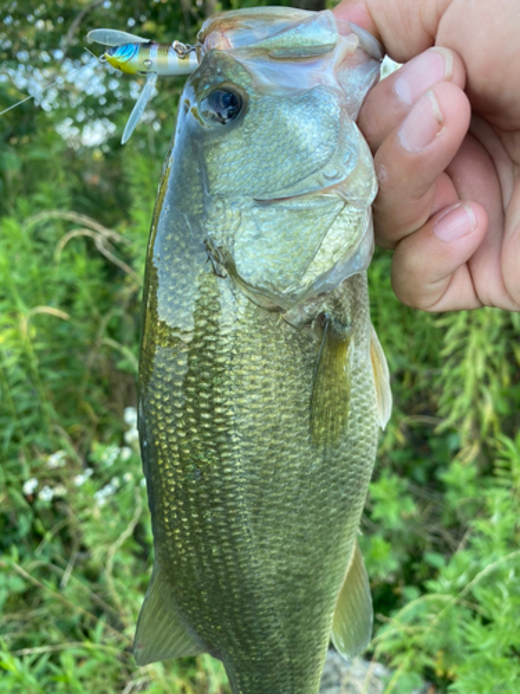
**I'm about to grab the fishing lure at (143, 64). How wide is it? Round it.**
3 centimetres.

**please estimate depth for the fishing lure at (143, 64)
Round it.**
18 centimetres.

